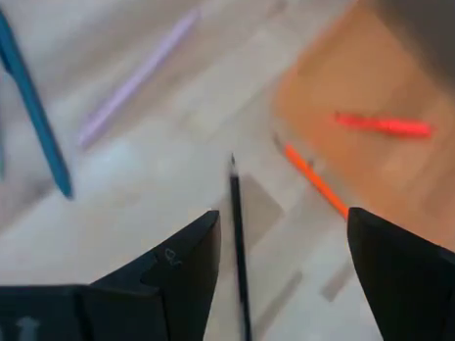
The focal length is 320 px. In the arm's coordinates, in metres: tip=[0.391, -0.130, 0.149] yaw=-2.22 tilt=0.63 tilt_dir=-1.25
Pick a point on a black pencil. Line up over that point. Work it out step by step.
Black pencil: pixel (236, 234)
Where the gripper would land: (194, 219)
Gap right in the image ~ 0.033 m
Gap up in the image ~ -0.012 m
Image right, in the arm's axes = (cos(yaw), sin(yaw)) = (cos(-2.22), sin(-2.22)) = (-0.605, -0.797)
Image up, in the arm's axes = (-sin(yaw), cos(yaw)) = (0.797, -0.605)
Move = gap right * image right + gap up * image up = 0.033 * (-0.605, -0.797) + (-0.012) * (0.797, -0.605) = (-0.030, -0.019) m
Target = tip + move = (0.391, -0.130) + (-0.030, -0.019) = (0.361, -0.149) m
Distance to move = sqrt((-0.030)**2 + (-0.019)**2) = 0.036 m
Lined up already (within 0.02 m)? 0.036 >= 0.02, so no
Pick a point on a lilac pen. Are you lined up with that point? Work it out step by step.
Lilac pen: pixel (138, 77)
Where the gripper would land: (194, 219)
Gap right in the image ~ -0.047 m
Gap up in the image ~ 0.109 m
Image right, in the arm's axes = (cos(yaw), sin(yaw)) = (cos(-2.22), sin(-2.22)) = (-0.605, -0.797)
Image up, in the arm's axes = (-sin(yaw), cos(yaw)) = (0.797, -0.605)
Move = gap right * image right + gap up * image up = -0.047 * (-0.605, -0.797) + 0.109 * (0.797, -0.605) = (0.115, -0.028) m
Target = tip + move = (0.391, -0.130) + (0.115, -0.028) = (0.506, -0.158) m
Distance to move = sqrt(0.115**2 + (-0.028)**2) = 0.118 m
Lined up (within 0.02 m)? 0.118 >= 0.02, so no
